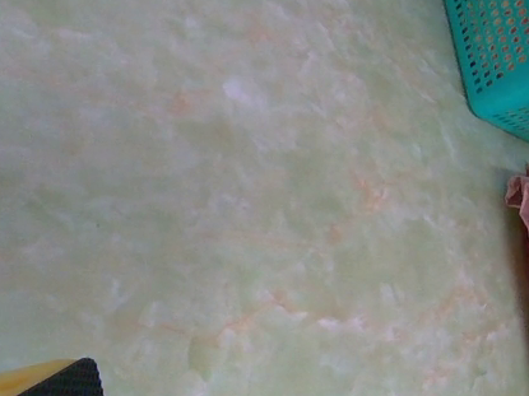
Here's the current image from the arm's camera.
Along the tool's pointing axis, how far past the tip is the teal basket at (527, 54) in inches? 15.3
Does the teal basket at (527, 54) appear on the left or right relative to the tool tip? right
